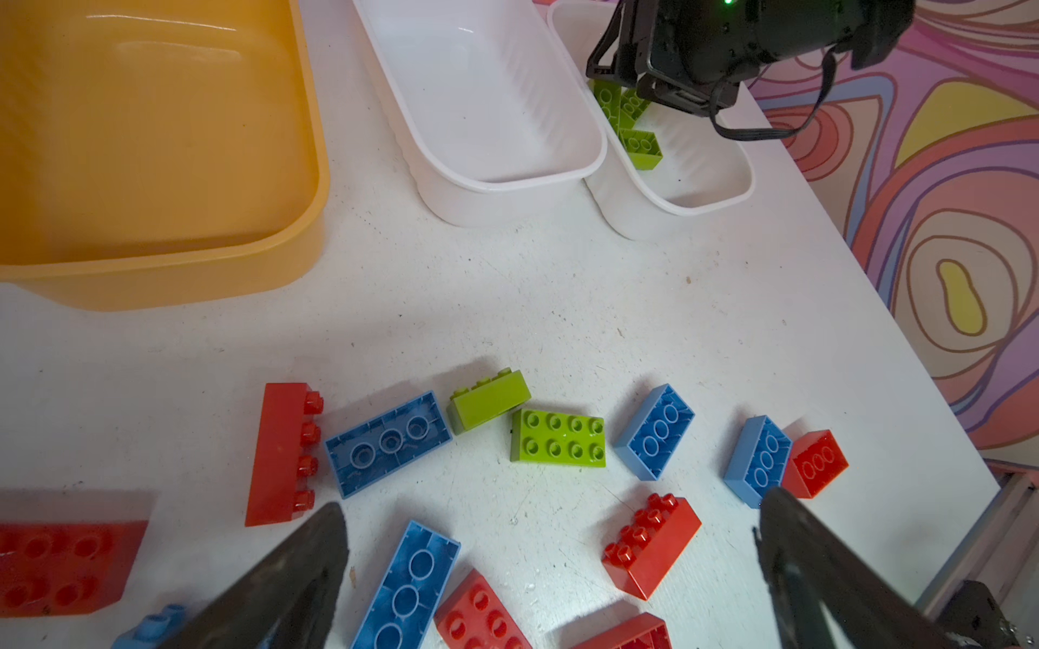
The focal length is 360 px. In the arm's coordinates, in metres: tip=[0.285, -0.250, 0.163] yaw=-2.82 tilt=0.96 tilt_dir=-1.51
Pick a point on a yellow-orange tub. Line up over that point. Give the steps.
Yellow-orange tub: pixel (157, 141)
Spot straight below the gripper: (433, 516)
Gap right in the image ≈ -0.204 m
Gap up in the image ≈ 0.214 m
Image right, in the arm's axes = (cos(yaw), sin(yaw)) = (cos(-2.82), sin(-2.82)) = (-0.949, -0.316)
Image up, in the arm's axes = (-sin(yaw), cos(yaw)) = (0.316, -0.949)
Move = gap right × image right + gap up × image up = -0.204 × (-0.949, -0.316) + 0.214 × (0.316, -0.949) = (0.261, -0.139) m
New position = tip + move = (0.285, -0.250) + (0.261, -0.139) = (0.546, -0.389) m
Distance to move = √(0.261² + (-0.139)²) = 0.296 m
Lined up before the move (within 0.02 m)? 0.296 ≥ 0.02, so no
